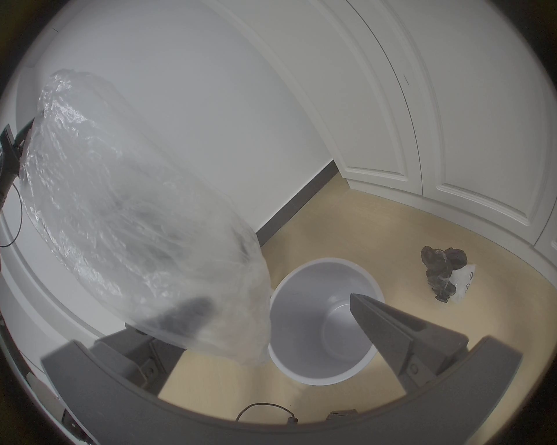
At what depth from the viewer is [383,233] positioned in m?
0.479

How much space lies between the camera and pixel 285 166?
792mm

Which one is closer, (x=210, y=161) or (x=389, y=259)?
(x=389, y=259)

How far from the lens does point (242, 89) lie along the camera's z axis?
0.565 metres

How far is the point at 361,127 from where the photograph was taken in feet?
1.266

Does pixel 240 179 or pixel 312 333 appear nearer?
pixel 312 333

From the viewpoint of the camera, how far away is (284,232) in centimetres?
86.5

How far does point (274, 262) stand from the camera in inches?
29.68

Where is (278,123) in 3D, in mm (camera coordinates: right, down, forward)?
(1, -519, 692)

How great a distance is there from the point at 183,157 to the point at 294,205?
64.6cm

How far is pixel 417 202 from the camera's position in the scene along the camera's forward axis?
0.413m

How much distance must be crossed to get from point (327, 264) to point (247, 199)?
1.949 ft

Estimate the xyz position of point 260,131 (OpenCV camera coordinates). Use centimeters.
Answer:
(-9.3, -46.0, 67.5)

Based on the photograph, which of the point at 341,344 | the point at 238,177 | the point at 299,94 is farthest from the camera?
the point at 238,177

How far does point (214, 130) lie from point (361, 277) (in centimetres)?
78.0

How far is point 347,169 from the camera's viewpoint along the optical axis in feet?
2.053

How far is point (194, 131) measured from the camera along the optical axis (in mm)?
565

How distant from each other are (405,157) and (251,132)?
65.3cm

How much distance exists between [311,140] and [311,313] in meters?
0.841

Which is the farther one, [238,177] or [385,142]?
[238,177]

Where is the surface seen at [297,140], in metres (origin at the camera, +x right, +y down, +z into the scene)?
(0.102, -0.459, 0.760)

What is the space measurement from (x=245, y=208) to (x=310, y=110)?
56.1cm

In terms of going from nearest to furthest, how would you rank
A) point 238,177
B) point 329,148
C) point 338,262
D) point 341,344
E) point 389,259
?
point 338,262 < point 341,344 < point 389,259 < point 329,148 < point 238,177
